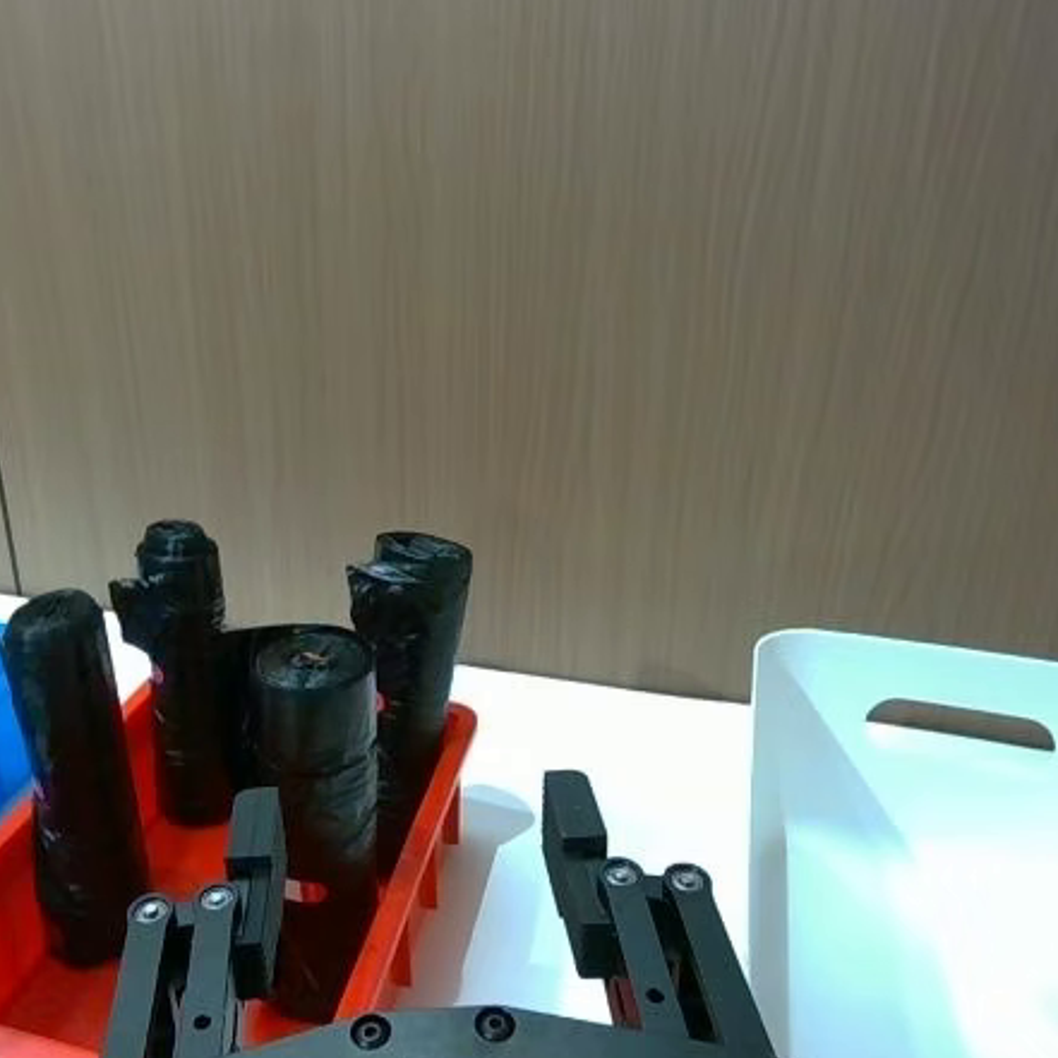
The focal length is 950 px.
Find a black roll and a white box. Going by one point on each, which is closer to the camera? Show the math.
Black roll: at (89, 855), depth ≈ 38.9 cm
White box: at (958, 896), depth ≈ 44.0 cm
Comparison: 38.9 < 44.0
Closer: black roll
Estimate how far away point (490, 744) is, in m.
0.570
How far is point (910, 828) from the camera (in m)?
0.460
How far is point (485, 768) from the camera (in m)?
0.549
